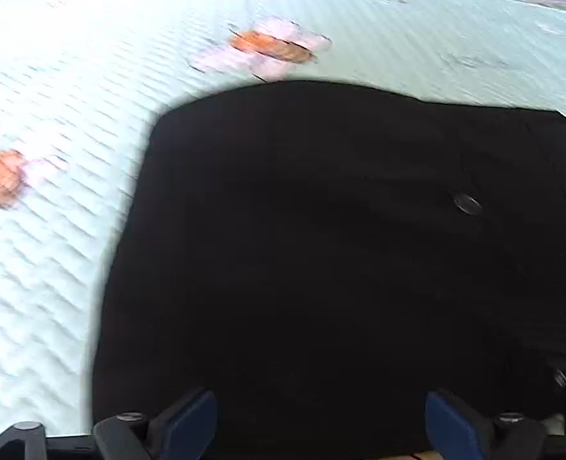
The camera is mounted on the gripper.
How much distance separates the camera from the point at (424, 259) in centimeters? 22.6
What's the depth to the point at (139, 181) in centimeters? 26.0
the depth at the point at (155, 294) in centimeters? 20.5
Distance of the point at (286, 225) from the lens in centimeters? 23.5
What's the range from the camera to the point at (556, 25) in centimeters? 77.5
What's farther from the viewpoint: the point at (97, 376) or the point at (487, 439)? point at (97, 376)
What's the length of the vector from the point at (155, 294) to the point at (139, 181) in centimeters? 8.2
